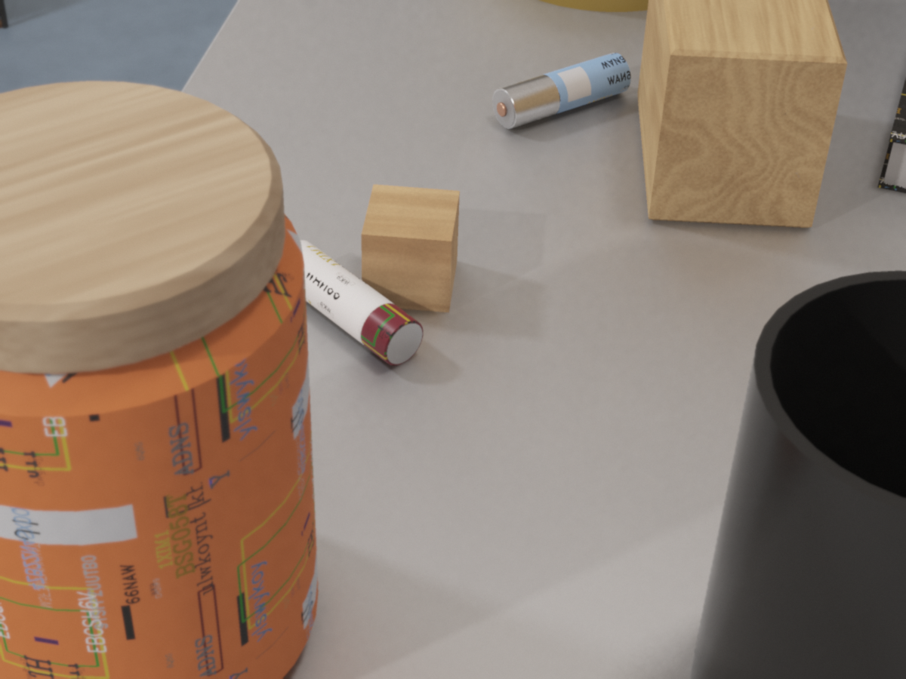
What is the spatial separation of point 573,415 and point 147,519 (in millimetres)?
160

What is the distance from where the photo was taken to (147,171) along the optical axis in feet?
0.911

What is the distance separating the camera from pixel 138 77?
1.907m

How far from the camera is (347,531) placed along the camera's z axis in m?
0.374

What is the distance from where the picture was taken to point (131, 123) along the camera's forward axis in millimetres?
291

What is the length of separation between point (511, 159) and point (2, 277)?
27.6 cm

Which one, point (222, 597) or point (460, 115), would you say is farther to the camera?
point (460, 115)

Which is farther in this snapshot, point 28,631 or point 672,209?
point 672,209

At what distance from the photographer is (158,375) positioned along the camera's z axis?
260 mm

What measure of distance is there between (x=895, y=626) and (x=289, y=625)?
0.415 feet

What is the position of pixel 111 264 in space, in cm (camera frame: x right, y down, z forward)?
(-5.8, -1.3, 25.6)

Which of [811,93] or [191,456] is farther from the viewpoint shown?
[811,93]

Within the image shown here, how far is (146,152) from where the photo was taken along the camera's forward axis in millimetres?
283

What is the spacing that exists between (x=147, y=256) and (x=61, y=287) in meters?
0.016

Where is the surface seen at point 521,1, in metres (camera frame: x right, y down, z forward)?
(0.027, -0.133, 0.595)

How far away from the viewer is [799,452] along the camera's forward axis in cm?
26.6

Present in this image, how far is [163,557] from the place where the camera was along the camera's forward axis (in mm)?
283
